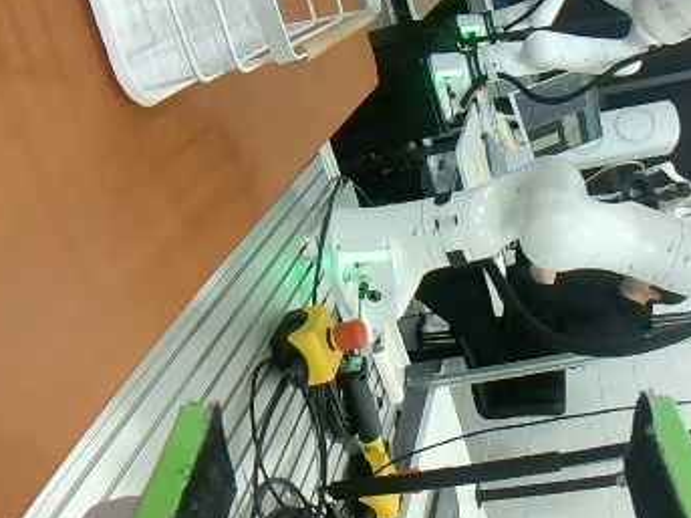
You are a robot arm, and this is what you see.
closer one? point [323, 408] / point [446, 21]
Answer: Point [323, 408] is nearer the lens.
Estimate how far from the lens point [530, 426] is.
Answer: Its depth is about 3222 mm.
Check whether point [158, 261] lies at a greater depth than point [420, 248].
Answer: No
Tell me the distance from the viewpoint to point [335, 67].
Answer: Maybe 1001 mm.
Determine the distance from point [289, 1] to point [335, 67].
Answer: Straight line: 149 mm.
